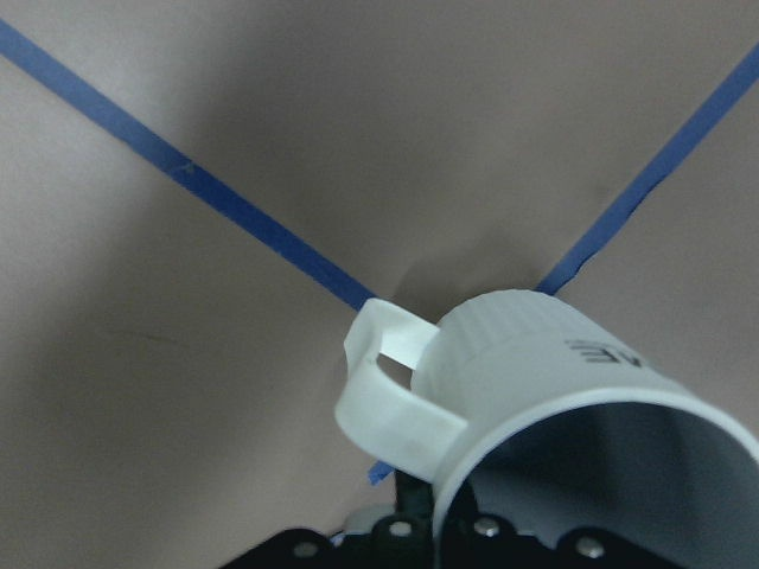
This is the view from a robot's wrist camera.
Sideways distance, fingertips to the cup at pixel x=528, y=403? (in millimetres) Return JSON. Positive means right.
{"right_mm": 19}
